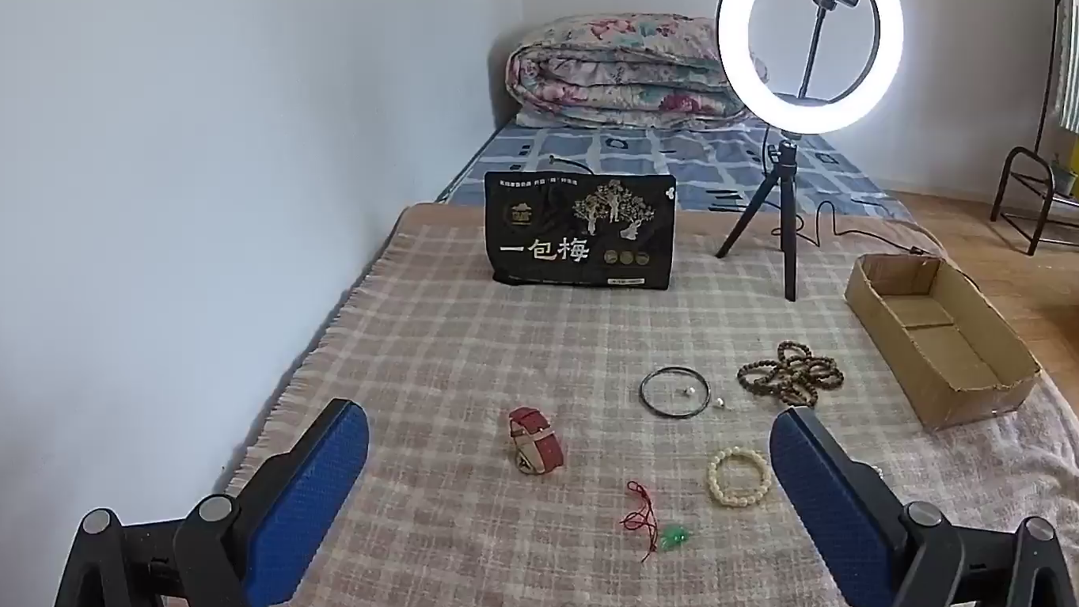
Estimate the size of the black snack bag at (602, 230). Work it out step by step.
Actual span ≈ 23.7 cm
Endpoints: (485, 227), (674, 232)
Apparent span = √((674 − 485)² + (232 − 227)²) = 189 px
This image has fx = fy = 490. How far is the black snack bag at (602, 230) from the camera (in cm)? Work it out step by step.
Distance from the camera = focal length × actual span / apparent span = 490 × 23.7 / 189 = 61.4 cm
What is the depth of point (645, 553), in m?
0.323
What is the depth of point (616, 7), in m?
1.605
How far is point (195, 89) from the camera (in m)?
0.322
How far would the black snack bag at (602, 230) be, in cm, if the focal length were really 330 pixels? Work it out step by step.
Distance from the camera = focal length × actual span / apparent span = 330 × 23.7 / 189 = 41.4 cm
